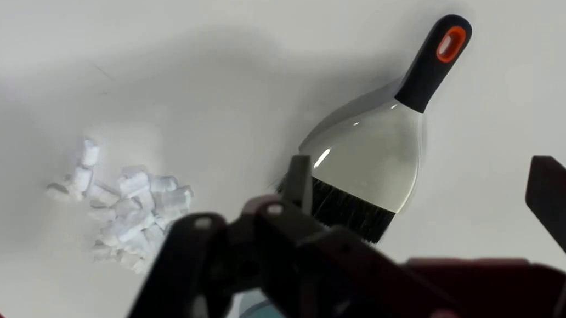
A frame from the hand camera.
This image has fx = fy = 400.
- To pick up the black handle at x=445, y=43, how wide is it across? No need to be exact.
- 35 mm
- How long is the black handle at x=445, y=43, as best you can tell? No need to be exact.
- 98 mm
